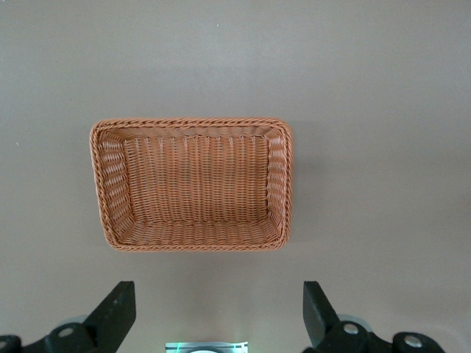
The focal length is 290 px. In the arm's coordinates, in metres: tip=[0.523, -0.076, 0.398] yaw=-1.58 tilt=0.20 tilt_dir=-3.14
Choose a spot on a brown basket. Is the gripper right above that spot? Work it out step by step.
Brown basket: at (185, 184)
Where the gripper would land: (231, 153)
Offset right in the image ≈ -0.091 m
Offset up in the image ≈ -0.061 m
Image right, in the arm's axes = (cos(yaw), sin(yaw)) = (cos(-1.58), sin(-1.58)) = (-0.009, -1.000)
Image up, in the arm's axes = (-sin(yaw), cos(yaw)) = (1.000, -0.009)
Move = offset right × image right + offset up × image up = -0.091 × (-0.009, -1.000) + (-0.061) × (1.000, -0.009) = (-0.060, 0.092) m
New position = tip + move = (0.523, -0.076) + (-0.060, 0.092) = (0.463, 0.016) m
Length of the move = √((-0.060)² + 0.092²) = 0.110 m
Lined up (within 0.02 m)? 0.110 ≥ 0.02, so no
